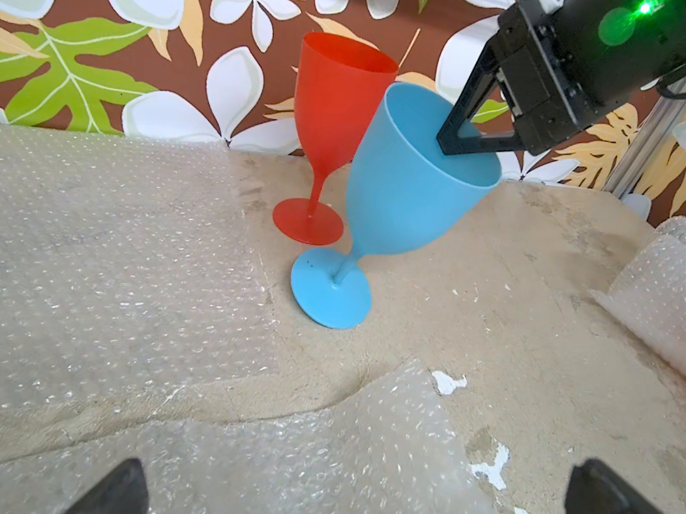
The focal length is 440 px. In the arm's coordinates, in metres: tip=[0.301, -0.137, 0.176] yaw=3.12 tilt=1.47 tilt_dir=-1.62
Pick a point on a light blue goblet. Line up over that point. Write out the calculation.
Light blue goblet: pixel (409, 191)
Spot straight below the gripper: below the picture
Gap right in the picture ≈ 0.031 m
Gap up in the picture ≈ 0.171 m
Picture right, in the arm's axes = (cos(yaw), sin(yaw)) = (cos(3.12), sin(3.12)) = (-1.000, 0.022)
Picture up, in the arm's axes = (-sin(yaw), cos(yaw)) = (-0.022, -1.000)
Move = gap right × picture right + gap up × picture up = 0.031 × (-1.000, 0.022) + 0.171 × (-0.022, -1.000) = (-0.035, -0.170) m
Goal = tip + move = (0.301, -0.137) + (-0.035, -0.170) = (0.266, -0.307) m
Distance to move = √((-0.035)² + (-0.170)²) = 0.174 m
Lined up before the move (within 0.02 m)? 0.174 ≥ 0.02, so no
